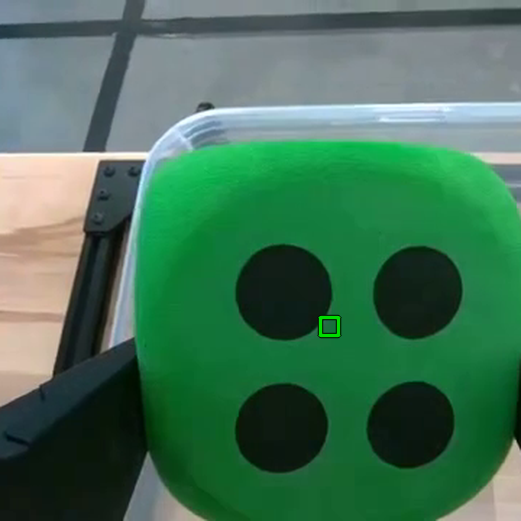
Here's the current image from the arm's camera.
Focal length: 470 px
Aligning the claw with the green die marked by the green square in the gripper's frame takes 0.3 cm to the left and 1.6 cm up.
